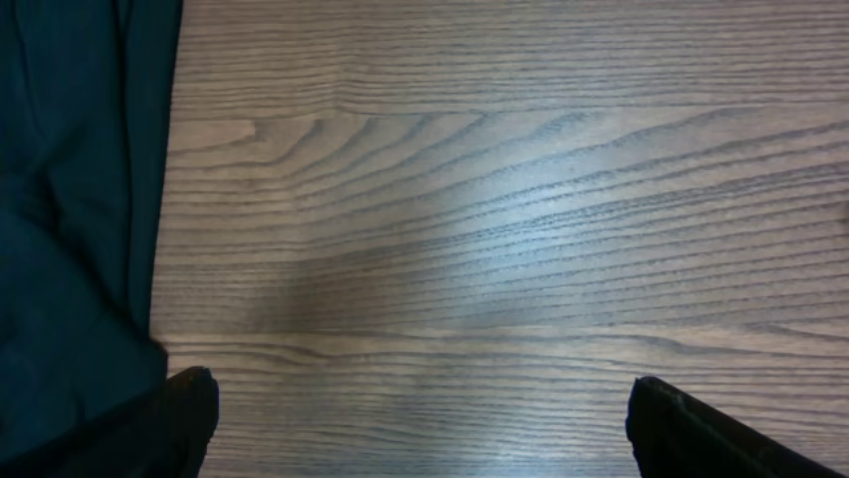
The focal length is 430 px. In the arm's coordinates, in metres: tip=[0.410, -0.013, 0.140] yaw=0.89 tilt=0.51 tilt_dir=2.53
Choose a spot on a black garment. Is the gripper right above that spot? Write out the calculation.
Black garment: at (86, 48)
Spot straight below the gripper: (433, 314)
Gap right in the picture ~ -0.195 m
Gap up in the picture ~ 0.145 m
Picture right, in the arm's axes = (cos(yaw), sin(yaw)) = (cos(0.89), sin(0.89)) = (0.629, 0.777)
Picture up, in the arm's axes = (-sin(yaw), cos(yaw)) = (-0.777, 0.629)
Move = gap right * picture right + gap up * picture up = -0.195 * (0.629, 0.777) + 0.145 * (-0.777, 0.629) = (-0.235, -0.060) m
New position = tip + move = (0.410, -0.013) + (-0.235, -0.060) = (0.175, -0.073) m
Length of the move = sqrt((-0.235)**2 + (-0.060)**2) = 0.243 m
Lined up (within 0.02 m)? 0.243 >= 0.02, so no
